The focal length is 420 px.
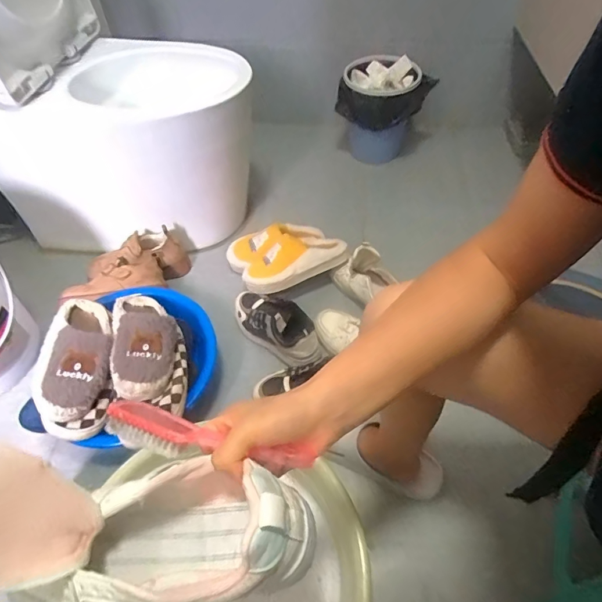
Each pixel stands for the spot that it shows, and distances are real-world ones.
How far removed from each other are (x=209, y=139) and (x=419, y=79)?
594 mm

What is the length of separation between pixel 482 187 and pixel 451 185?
0.090 m

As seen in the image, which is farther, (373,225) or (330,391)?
(373,225)

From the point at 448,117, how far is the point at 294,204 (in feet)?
1.817

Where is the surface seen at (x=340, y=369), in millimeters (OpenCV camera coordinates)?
(32, 56, 343)

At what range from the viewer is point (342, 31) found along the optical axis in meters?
1.311

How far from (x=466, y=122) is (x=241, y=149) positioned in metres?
0.699

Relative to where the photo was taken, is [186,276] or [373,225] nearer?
[186,276]

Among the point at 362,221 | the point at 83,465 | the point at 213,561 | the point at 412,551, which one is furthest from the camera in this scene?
the point at 362,221

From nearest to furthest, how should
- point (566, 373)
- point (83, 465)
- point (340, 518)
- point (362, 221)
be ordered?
point (566, 373)
point (340, 518)
point (83, 465)
point (362, 221)

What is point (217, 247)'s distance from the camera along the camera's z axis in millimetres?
1117

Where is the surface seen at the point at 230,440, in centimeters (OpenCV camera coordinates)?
(-5.4, 10.6, 32.0)

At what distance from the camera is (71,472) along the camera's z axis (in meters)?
0.796

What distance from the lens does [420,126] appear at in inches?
51.47

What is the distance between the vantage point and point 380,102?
111.1 cm

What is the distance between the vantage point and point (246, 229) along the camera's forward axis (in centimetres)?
116.9

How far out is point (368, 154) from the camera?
1.341 m

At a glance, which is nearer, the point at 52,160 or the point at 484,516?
the point at 484,516

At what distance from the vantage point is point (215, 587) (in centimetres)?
28.1

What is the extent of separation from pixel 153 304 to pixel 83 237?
0.388m

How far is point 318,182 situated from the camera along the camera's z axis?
4.115 ft

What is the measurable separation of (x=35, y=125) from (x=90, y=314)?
409mm

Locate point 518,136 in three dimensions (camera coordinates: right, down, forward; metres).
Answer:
(0.649, -0.490, 1.259)
